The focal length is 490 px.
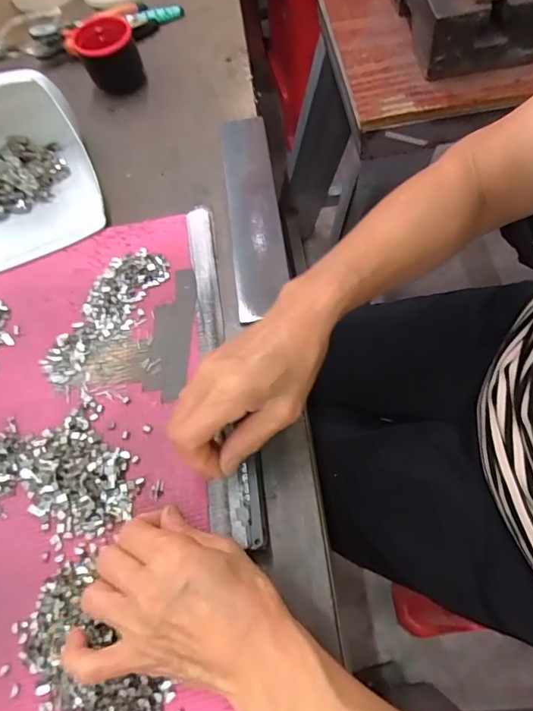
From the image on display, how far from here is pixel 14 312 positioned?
0.455 metres

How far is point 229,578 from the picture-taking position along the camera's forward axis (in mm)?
293

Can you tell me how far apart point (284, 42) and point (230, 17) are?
2.637ft

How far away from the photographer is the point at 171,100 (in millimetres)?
553

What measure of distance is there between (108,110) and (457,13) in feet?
1.335

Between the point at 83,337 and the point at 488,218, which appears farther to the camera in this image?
the point at 83,337

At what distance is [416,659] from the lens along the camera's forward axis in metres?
0.906

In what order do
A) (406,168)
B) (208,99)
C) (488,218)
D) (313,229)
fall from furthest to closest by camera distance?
(313,229) > (406,168) > (208,99) > (488,218)

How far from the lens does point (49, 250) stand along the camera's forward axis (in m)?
0.484

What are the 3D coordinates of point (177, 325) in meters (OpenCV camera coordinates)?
(-0.077, -0.027, 0.430)

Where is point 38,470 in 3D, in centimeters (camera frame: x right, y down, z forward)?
(-17.1, 8.5, 39.2)

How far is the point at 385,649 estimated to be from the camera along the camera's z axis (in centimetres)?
91.7

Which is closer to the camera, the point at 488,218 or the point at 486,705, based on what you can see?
the point at 488,218

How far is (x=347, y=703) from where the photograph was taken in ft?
0.857

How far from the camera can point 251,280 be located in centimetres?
44.1

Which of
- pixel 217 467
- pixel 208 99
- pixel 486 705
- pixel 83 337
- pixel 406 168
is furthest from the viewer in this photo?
pixel 486 705

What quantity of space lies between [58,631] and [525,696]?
0.870 meters

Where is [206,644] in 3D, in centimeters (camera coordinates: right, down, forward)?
(-3.1, 15.6, 28.2)

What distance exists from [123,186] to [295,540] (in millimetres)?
391

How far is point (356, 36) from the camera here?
614 mm

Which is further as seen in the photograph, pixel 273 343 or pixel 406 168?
pixel 406 168

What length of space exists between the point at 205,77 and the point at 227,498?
48.6 cm

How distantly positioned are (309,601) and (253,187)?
361mm
